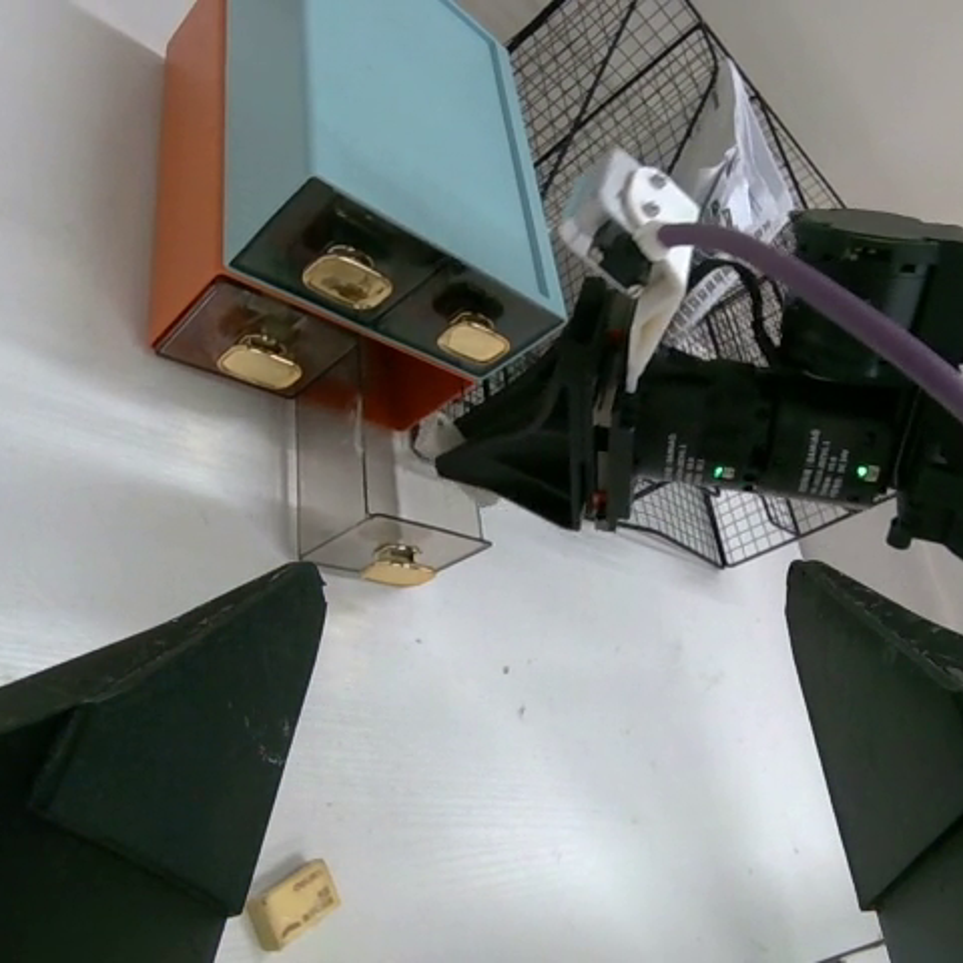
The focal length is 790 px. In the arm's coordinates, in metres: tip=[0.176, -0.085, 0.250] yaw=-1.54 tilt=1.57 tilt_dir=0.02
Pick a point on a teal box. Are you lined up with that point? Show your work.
Teal box: at (384, 201)
Spot straight below the gripper: (44, 829)
Error right in the image: about -0.006 m, after correcting for the viewing angle (in raw pixels, the point is right of the landing spot)
Error up in the image: about 0.236 m
Image right, in the arm's axes = (cos(yaw), sin(yaw)) = (cos(-1.54), sin(-1.54)) = (0.031, -1.000)
Image up, in the arm's axes = (-sin(yaw), cos(yaw)) = (1.000, 0.031)
Move = error right * image right + error up * image up = -0.006 * (0.031, -1.000) + 0.236 * (1.000, 0.031) = (0.236, 0.013) m
Goal = tip + move = (0.176, -0.085) + (0.236, 0.013) = (0.412, -0.072) m
Distance to move = sqrt(0.236^2 + 0.013^2) = 0.236 m
Lined up (within 0.02 m)? 0.236 >= 0.02, so no
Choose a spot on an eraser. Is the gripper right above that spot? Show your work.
Eraser: at (299, 901)
Spot straight below the gripper: (44, 829)
Error right in the image: about 0.103 m
Error up in the image: about -0.010 m
Image right, in the arm's axes = (cos(yaw), sin(yaw)) = (cos(-1.54), sin(-1.54)) = (0.031, -1.000)
Image up, in the arm's axes = (-sin(yaw), cos(yaw)) = (1.000, 0.031)
Move = error right * image right + error up * image up = 0.103 * (0.031, -1.000) + (-0.010) * (1.000, 0.031) = (-0.007, -0.103) m
Goal = tip + move = (0.176, -0.085) + (-0.007, -0.103) = (0.169, -0.188) m
Distance to move = sqrt((-0.007)^2 + (-0.103)^2) = 0.103 m
Lined up (within 0.02 m)? 0.103 >= 0.02, so no
